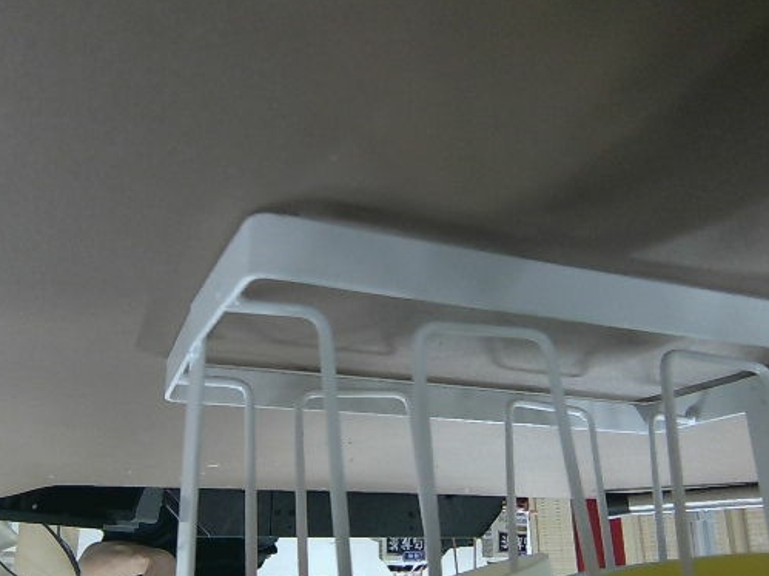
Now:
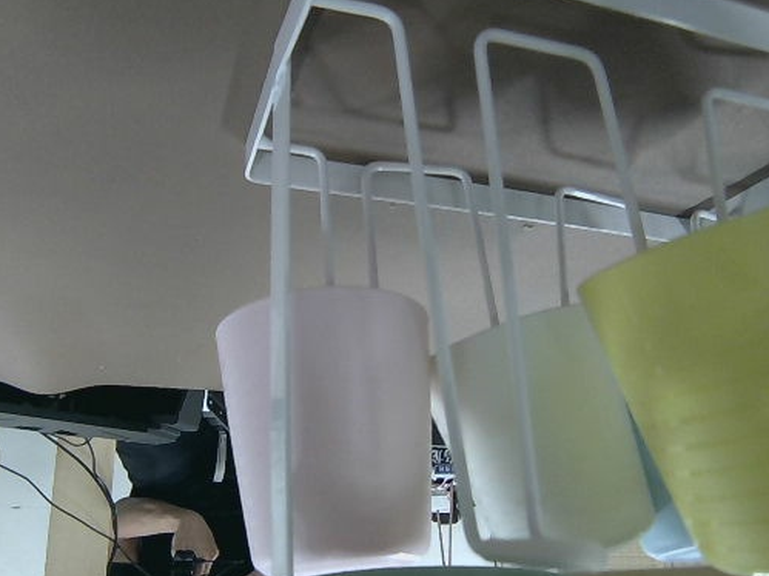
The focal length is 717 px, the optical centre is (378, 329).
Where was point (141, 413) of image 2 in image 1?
[96, 510]
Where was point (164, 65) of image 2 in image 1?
[67, 316]
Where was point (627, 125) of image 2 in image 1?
[579, 352]
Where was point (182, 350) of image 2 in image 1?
[133, 469]
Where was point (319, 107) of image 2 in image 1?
[244, 340]
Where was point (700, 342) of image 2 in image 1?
out of view
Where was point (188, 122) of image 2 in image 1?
[104, 348]
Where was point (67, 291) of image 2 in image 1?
[1, 438]
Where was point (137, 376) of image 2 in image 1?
[90, 483]
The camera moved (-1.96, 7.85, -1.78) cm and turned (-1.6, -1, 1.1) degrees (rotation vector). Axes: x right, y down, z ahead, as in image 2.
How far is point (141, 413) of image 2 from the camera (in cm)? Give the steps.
In image 1: (96, 510)
Lens distortion: small
Without the rotation = (96, 510) rotated by (1.6, 1, -1.1) degrees = (115, 493)
Shift in y = 493 - 413 = 80 px
Pixels from centre = 493 - 329 = 164 px
Depth = (focal length * move down - pixels from centre * move ahead) / shift = (717 * 7.85 - 164 * (-1.78)) / 80 = (5628.45 - (-291.92)) / 80 = 5920.37 / 80 = 74.0 cm
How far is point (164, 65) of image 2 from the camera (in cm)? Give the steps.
In image 1: (67, 316)
Lens distortion: small
Without the rotation = (67, 316) rotated by (1.6, 1, -1.1) degrees = (81, 302)
Shift in y = 302 - 65 = 237 px
Pixels from centre = 302 - 329 = -27 px
Depth = (focal length * move down - pixels from centre * move ahead) / shift = (717 * 7.85 - (-27) * (-1.78)) / 237 = (5628.45 - 48.06) / 237 = 5580.39 / 237 = 23.5 cm
